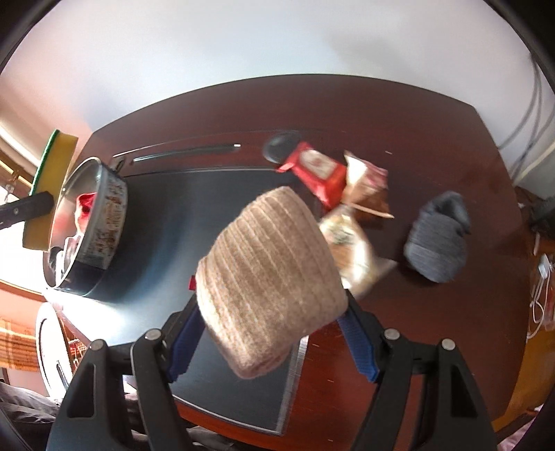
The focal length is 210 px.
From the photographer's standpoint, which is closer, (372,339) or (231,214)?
(372,339)

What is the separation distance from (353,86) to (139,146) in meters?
0.45

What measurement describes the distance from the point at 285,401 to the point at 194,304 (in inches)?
6.14

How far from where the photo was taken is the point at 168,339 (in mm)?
70

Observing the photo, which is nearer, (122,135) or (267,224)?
(267,224)

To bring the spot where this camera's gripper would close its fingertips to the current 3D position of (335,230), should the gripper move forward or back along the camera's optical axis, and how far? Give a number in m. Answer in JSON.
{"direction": "forward", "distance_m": 0.057}

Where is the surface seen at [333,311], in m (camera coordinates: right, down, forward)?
(0.027, 0.032, 0.085)

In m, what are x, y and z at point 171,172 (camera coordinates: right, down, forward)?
(-0.160, -0.101, 0.302)

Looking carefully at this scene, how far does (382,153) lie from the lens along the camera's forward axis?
0.24 meters

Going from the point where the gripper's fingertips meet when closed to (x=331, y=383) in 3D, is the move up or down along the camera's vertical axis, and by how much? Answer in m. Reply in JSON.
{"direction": "down", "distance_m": 0.105}

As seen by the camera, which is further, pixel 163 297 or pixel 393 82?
pixel 393 82

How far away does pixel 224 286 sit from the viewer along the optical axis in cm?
8.6

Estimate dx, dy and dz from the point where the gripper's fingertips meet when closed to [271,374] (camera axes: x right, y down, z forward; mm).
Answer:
(-1, 99, 48)

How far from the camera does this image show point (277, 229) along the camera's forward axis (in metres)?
0.09

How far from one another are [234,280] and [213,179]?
22.1 centimetres

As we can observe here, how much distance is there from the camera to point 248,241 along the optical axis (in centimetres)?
9.1

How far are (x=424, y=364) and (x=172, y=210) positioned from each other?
0.30 meters

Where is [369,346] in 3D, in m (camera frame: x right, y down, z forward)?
(0.038, 0.042, 0.068)

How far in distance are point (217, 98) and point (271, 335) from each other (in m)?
0.44

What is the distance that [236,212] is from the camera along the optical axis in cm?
24.8

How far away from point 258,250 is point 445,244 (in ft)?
0.54

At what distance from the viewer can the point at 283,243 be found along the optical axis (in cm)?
8.8

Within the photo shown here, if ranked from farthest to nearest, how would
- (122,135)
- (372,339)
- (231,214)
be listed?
(122,135) → (231,214) → (372,339)

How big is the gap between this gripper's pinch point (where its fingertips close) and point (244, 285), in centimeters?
4.9

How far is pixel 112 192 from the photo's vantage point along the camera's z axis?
26.6 centimetres

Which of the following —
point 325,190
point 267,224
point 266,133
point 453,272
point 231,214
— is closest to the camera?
point 267,224

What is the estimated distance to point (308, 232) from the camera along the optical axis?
0.304 ft
